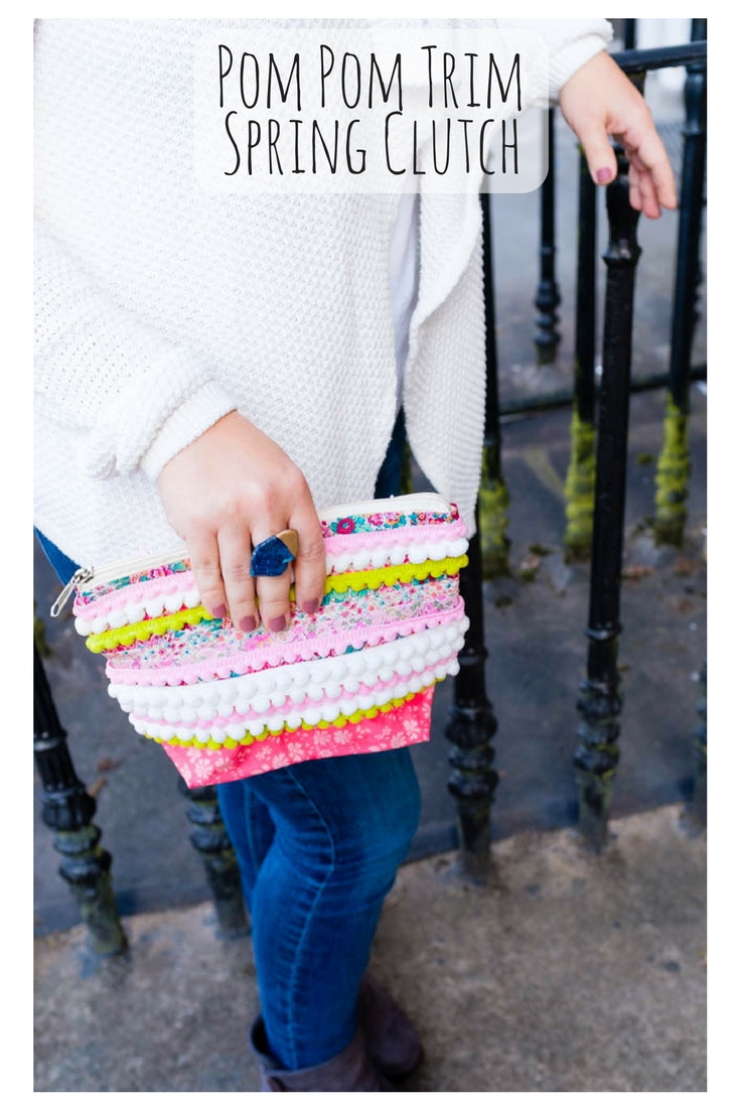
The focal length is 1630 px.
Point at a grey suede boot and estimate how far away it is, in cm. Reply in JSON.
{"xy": [322, 1074], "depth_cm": 138.9}
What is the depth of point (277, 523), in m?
1.05
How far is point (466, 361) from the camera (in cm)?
125.9
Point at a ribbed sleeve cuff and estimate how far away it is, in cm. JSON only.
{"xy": [186, 425], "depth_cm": 103.8}
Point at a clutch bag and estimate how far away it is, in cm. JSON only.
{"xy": [292, 666], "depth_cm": 113.0}
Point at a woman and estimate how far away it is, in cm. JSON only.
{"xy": [269, 438], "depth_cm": 107.7}
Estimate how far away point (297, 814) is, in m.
1.26
